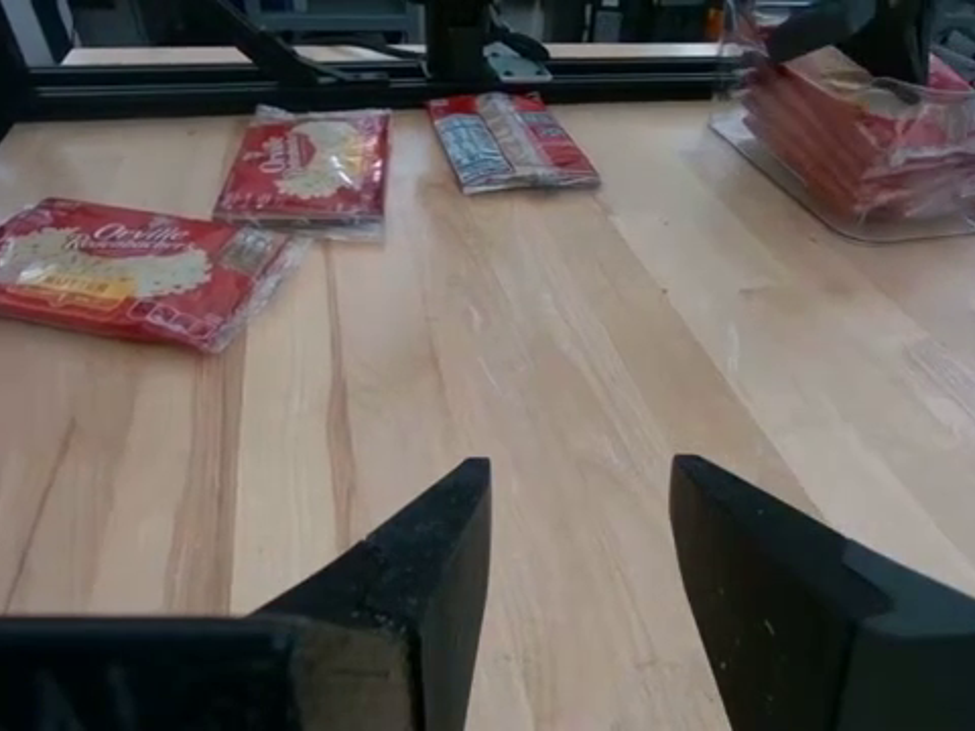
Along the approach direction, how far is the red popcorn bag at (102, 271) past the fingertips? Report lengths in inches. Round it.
10 inches
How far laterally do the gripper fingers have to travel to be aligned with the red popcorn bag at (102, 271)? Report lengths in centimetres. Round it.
left: 23 centimetres
